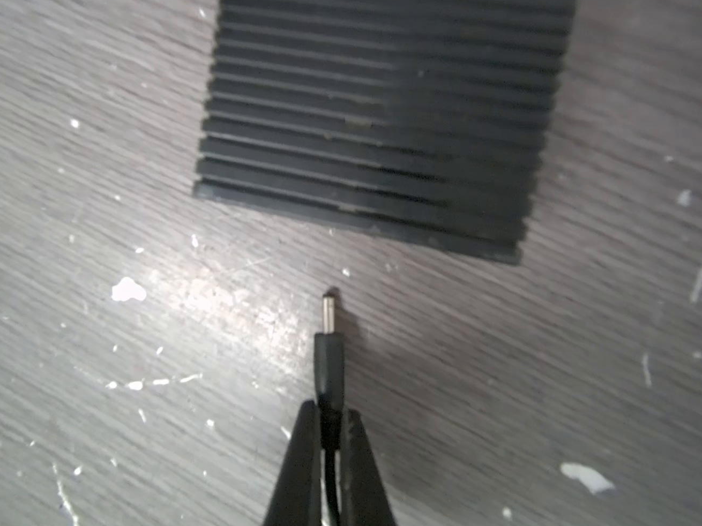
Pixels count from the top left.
Q1. how much do we translate the arm in the plane normal to the approach direction to target the slim perforated black box at x=396, y=10
Give it in cm. Answer in a sentence.
A1. Translate 1.1cm to the right and 9.0cm up.

Q2. In the direction the gripper is pointing, how far off is the slim perforated black box at x=396, y=10 (cm)? Tell me briefly.
A2. Around 1.4cm forward.

